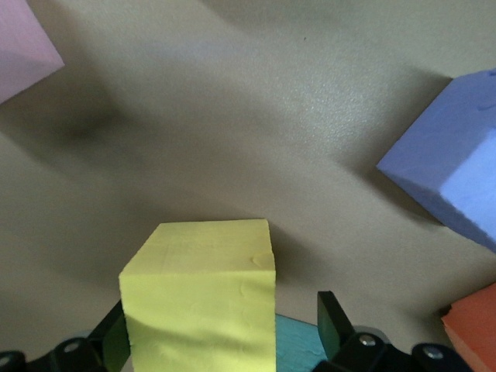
Which way, left or right in the image, would the pink block at (29, 57) be shoved if the orange block at (469, 322) were pushed straight into it?
[A] right
[B] left
[B]
If the camera were pointing due south, would the pink block at (29, 57) be west or east of the orange block at (469, 322)?
[A] east
[B] west
[A]
Scanning this photo from top to bottom, which of the pink block at (29, 57) or the orange block at (469, 322) do you reach last?
[A] the pink block
[B] the orange block
[B]
